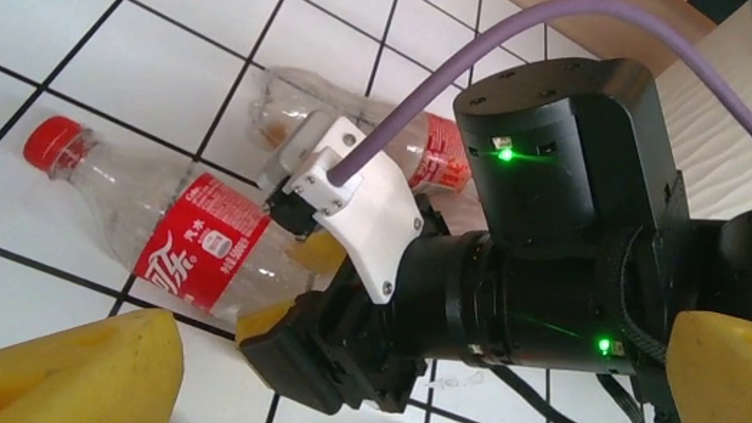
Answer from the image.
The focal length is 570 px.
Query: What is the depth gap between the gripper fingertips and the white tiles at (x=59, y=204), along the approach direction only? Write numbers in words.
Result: nineteen centimetres
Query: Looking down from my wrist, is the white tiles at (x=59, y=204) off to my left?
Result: yes
